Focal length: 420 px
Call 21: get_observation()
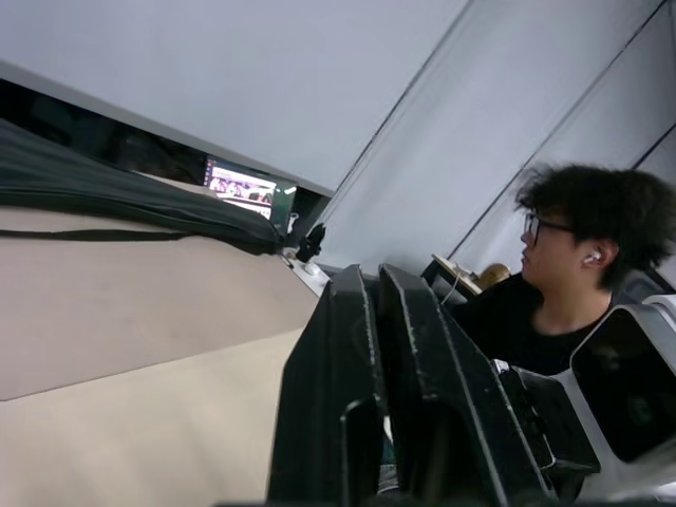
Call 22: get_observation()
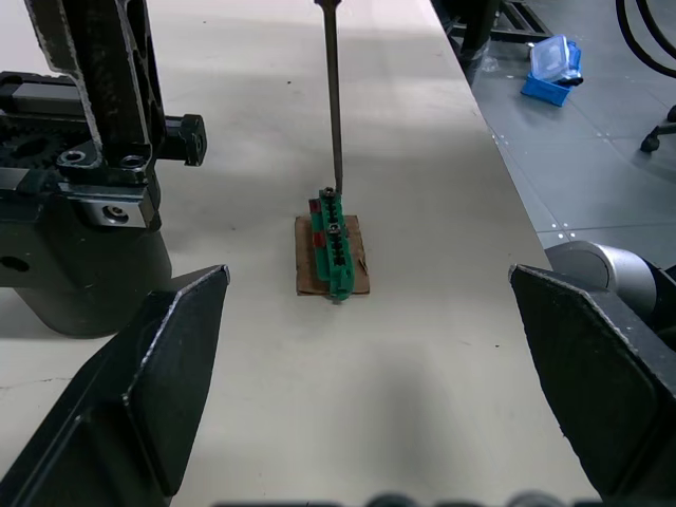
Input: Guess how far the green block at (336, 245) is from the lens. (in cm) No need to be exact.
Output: 16 cm
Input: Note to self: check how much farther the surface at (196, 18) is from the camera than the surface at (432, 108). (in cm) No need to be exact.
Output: 5 cm
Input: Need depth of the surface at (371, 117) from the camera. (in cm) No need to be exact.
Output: 24 cm
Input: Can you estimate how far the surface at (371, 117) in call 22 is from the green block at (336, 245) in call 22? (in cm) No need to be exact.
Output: 11 cm
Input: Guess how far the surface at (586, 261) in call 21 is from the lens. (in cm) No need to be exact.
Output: 72 cm
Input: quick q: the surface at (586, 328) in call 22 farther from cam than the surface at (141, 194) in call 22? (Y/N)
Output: N
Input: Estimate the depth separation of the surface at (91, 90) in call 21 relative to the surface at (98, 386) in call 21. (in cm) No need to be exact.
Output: 43 cm
